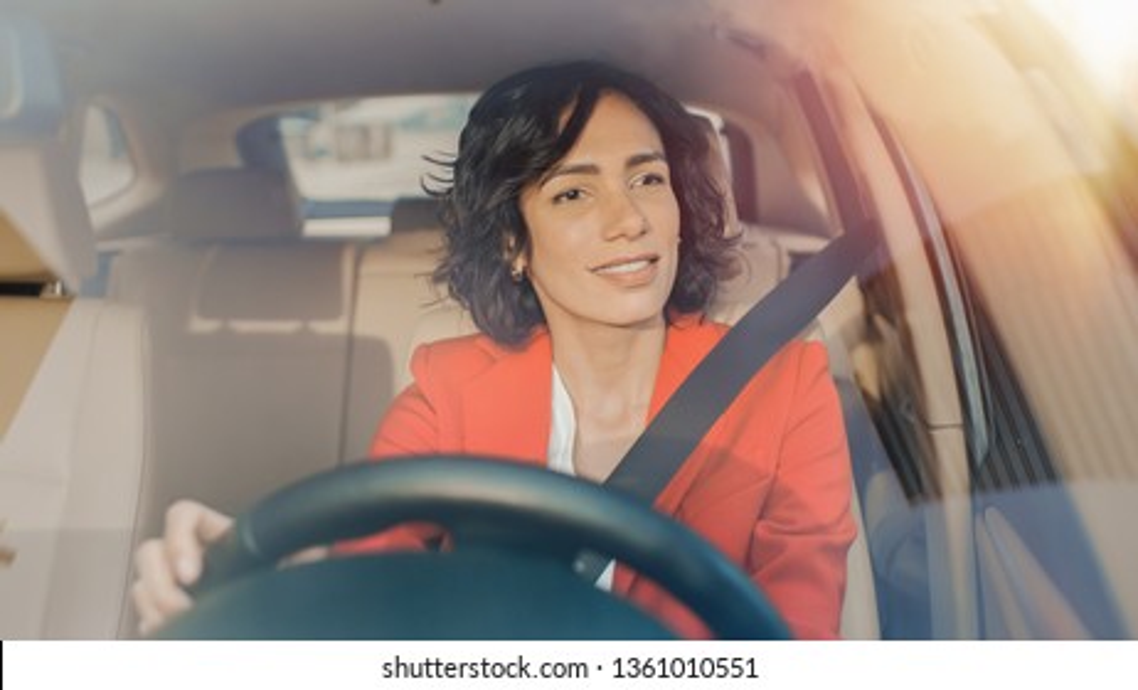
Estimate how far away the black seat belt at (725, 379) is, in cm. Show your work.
Opposite edges: (869, 221), (573, 562)
Real span ≈ 43.7 cm
Span in pixels = √((869 − 573)² + (562 − 221)²) = 452 px
Focal length ≈ 1550 px
Distance from the camera = focal length × real span / span in pixels = 1550 × 43.7 / 452 = 149.9 cm
